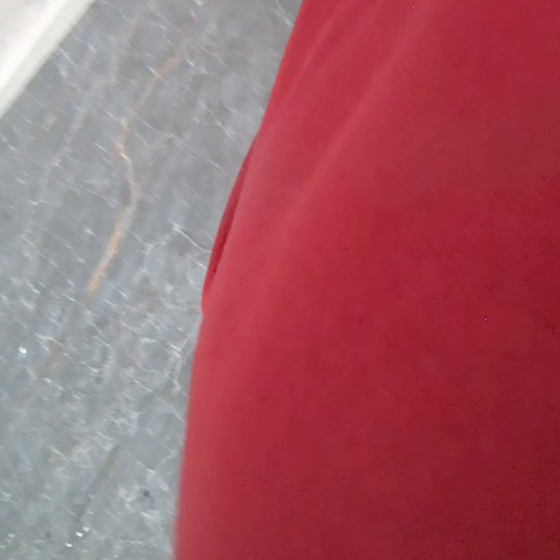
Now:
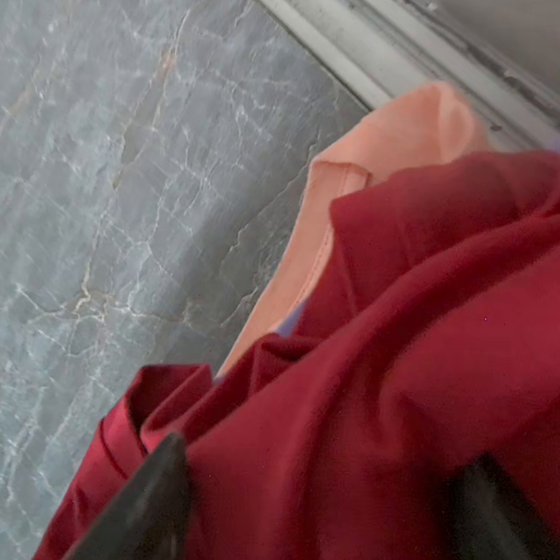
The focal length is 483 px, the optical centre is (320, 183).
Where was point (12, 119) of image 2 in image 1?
[161, 80]
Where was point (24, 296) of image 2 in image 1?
[181, 234]
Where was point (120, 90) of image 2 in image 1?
[274, 70]
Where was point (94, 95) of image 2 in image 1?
[247, 71]
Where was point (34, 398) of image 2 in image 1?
[196, 315]
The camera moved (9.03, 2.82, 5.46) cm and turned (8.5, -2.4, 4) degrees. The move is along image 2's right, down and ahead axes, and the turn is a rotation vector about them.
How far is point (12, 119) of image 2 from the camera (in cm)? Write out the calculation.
In image 1: (161, 80)
Lens distortion: small, but non-square pixels can throw off triangulation
Depth by eye ≈ 30.3 cm
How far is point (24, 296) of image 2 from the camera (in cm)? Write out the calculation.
In image 1: (181, 234)
Lens distortion: small, but non-square pixels can throw off triangulation
Depth by eye ≈ 27.4 cm
